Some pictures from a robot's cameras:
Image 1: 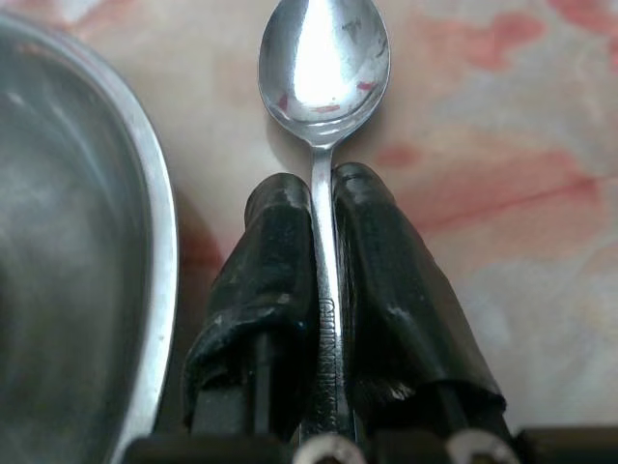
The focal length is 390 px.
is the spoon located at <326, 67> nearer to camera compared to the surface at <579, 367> no
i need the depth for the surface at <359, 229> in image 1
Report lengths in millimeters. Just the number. 72
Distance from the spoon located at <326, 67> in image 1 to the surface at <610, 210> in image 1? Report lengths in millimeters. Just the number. 87
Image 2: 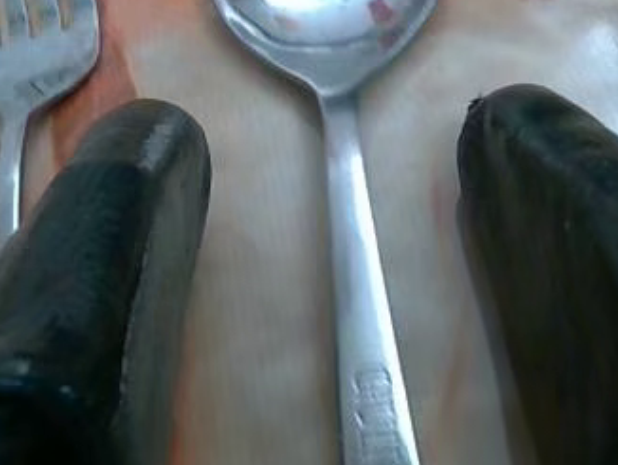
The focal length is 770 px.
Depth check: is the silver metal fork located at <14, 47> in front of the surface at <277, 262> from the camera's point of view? no
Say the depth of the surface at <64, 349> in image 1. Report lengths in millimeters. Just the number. 94
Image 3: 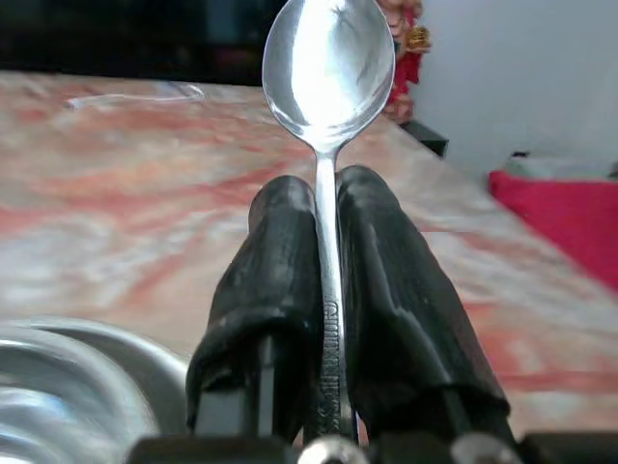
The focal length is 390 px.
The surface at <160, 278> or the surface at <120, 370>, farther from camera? surface at <160, 278>
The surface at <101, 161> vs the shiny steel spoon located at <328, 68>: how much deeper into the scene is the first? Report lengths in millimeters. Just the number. 286
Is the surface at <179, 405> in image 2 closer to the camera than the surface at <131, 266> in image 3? yes
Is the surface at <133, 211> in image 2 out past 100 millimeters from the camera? no
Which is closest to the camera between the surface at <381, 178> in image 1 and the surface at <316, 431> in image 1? surface at <316, 431> in image 1
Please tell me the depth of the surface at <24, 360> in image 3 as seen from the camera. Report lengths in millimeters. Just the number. 143
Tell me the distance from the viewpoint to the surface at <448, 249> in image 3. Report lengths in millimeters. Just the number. 334
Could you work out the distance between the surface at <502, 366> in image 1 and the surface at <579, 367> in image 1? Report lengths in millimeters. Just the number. 17
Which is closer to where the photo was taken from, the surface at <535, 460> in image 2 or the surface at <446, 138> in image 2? surface at <535, 460> in image 2
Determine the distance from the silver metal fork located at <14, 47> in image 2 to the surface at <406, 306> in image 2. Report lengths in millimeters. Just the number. 83
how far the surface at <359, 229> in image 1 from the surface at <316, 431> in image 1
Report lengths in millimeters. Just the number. 37
